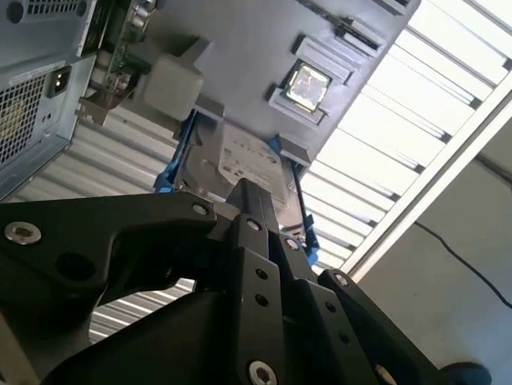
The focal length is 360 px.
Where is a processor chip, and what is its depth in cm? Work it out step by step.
Position in the image: (306, 88)
Edges: (290, 78), (324, 97)
Size in pixels = √((324 − 290)² + (97 − 78)²) = 39 px
Actual size ≈ 3.6 cm
Distance from the camera = focal length × actual size / size in pixels = 360 × 3.6 / 39 = 33.2 cm
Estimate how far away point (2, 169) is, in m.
0.273
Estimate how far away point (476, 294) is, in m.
1.584
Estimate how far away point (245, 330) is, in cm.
7.0
